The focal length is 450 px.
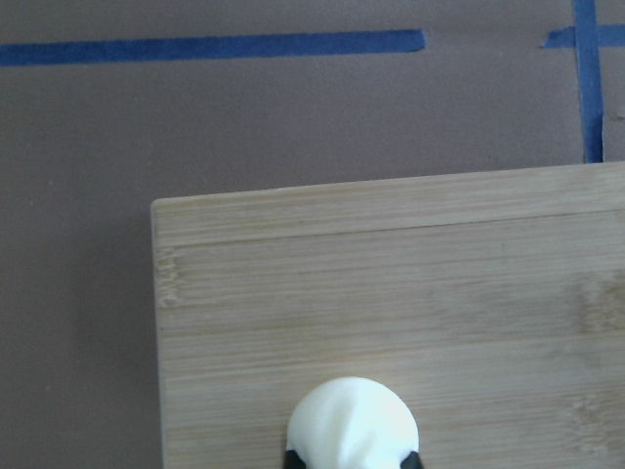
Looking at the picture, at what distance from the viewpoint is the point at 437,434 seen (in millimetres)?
169

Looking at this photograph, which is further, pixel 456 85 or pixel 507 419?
pixel 456 85

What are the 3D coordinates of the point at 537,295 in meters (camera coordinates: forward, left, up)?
(0.173, -0.086, -0.024)

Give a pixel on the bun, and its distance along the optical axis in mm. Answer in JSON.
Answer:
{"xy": [354, 421], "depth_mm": 145}

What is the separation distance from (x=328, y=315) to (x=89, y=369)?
0.102 m

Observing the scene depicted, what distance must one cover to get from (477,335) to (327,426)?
6.7cm

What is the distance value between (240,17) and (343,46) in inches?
1.85

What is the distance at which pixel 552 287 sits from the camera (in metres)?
0.174

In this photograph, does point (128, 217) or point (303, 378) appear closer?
point (303, 378)

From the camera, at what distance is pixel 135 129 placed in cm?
19.4

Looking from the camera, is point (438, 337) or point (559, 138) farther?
point (559, 138)

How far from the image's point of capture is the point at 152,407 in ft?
0.603

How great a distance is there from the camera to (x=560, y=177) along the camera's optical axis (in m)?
0.178

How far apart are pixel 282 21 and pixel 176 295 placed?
0.126 m

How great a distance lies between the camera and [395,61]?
198 millimetres

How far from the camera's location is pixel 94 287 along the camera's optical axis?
0.617 feet

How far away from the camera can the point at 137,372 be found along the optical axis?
0.185 metres

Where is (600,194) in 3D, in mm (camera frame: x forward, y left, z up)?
(178, -113, 15)
